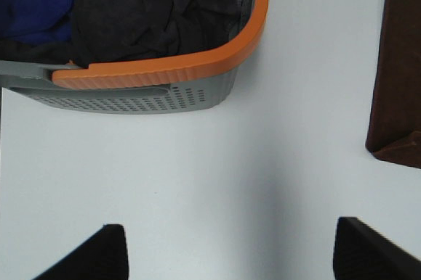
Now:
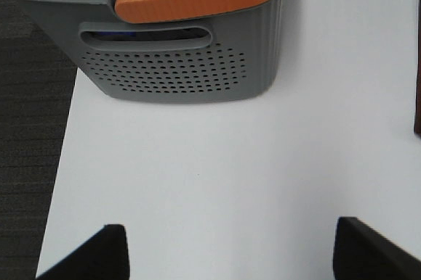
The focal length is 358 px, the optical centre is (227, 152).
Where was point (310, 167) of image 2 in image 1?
[268, 185]
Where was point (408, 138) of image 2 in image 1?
[359, 154]
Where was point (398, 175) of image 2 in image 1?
[347, 192]
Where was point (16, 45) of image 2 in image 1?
out of view
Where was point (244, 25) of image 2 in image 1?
[205, 78]
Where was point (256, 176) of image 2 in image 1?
[214, 196]
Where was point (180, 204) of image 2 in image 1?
[138, 227]
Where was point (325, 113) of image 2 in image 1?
[283, 127]
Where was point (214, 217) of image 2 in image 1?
[173, 239]
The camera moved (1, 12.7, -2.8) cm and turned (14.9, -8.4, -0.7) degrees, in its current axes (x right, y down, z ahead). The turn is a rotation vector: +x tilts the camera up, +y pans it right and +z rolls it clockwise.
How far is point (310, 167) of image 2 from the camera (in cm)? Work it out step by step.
In image 1: (268, 185)
Lens distortion: small
Corrected for the turn = (268, 185) rotated by (-14.9, 8.4, 0.7) degrees = (326, 287)
Disparity in y = 287 - 167 = 120 px
Pixels from centre = 287 - 152 = 135 px
Depth = (focal length × move down - pixels from centre × move ahead) / disparity = (358 × 12.7 - 135 × (-2.8)) / 120 = (4546.6 - (-378)) / 120 = 4924.6 / 120 = 41.0 cm
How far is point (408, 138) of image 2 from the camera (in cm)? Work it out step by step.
In image 1: (359, 154)
Lens distortion: small
Corrected for the turn = (359, 154) rotated by (-14.9, 8.4, 0.7) degrees = (429, 255)
Disparity in y = 255 - 138 = 117 px
Pixels from centre = 255 - 152 = 103 px
Depth = (focal length × move down - pixels from centre × move ahead) / disparity = (358 × 12.7 - 103 × (-2.8)) / 117 = (4546.6 - (-288.4)) / 117 = 4835 / 117 = 41.3 cm
